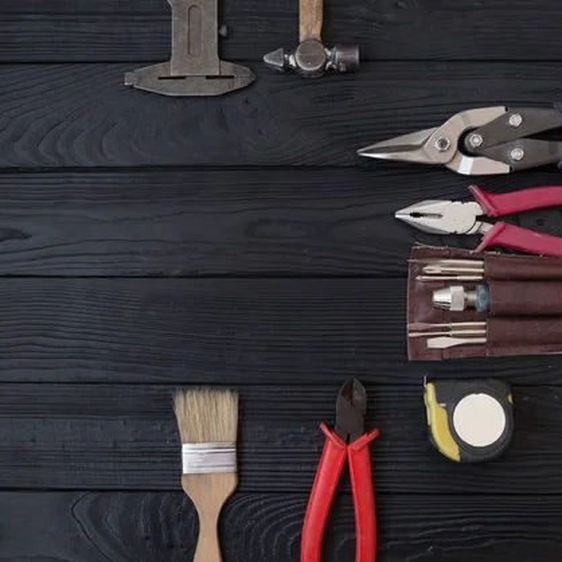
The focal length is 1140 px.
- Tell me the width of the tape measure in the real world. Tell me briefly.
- 0.065 meters wide.
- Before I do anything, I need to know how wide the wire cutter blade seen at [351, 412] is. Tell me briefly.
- Probably around 0.022 meters.
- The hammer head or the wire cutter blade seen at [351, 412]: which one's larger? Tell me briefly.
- the hammer head
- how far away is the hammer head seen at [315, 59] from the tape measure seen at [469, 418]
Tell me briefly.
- It's about 0.298 meters.
